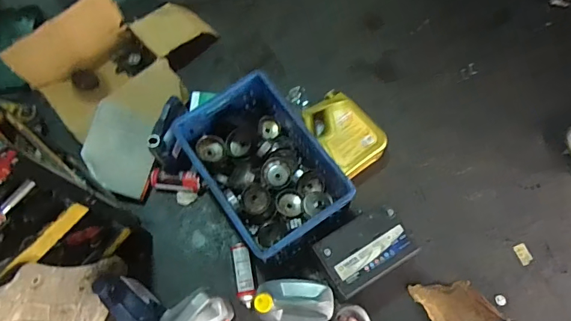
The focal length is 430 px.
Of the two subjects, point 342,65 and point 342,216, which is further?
point 342,65

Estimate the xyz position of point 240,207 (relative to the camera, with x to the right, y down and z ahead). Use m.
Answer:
(-0.141, 0.147, 1.353)

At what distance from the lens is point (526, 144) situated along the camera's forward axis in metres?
1.504

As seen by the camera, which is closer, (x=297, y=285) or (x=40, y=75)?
(x=297, y=285)

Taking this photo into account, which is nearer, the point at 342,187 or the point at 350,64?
the point at 342,187

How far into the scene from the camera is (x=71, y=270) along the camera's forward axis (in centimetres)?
111.5

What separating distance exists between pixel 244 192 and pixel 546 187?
3.310 ft

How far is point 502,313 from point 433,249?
0.868ft

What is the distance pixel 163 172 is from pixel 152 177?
1.54 inches

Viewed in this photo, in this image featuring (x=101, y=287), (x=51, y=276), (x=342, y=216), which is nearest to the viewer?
(x=51, y=276)

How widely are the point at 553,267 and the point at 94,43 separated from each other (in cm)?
171.9

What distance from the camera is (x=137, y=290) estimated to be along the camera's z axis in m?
1.248

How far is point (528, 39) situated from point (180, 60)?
1.353m

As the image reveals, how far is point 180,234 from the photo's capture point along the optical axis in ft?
4.643

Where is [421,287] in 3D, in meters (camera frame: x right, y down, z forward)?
(0.419, 0.393, 1.327)

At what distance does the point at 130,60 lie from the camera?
1.571 m

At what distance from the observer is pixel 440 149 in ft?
4.827

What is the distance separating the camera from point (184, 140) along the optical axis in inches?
49.54

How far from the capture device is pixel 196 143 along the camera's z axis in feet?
4.420

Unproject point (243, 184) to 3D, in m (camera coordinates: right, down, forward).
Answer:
(-0.128, 0.074, 1.300)

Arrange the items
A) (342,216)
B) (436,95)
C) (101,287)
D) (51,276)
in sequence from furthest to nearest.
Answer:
(436,95) > (342,216) > (101,287) > (51,276)

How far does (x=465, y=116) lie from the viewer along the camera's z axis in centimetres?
153.8

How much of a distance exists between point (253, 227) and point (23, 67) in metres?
0.903
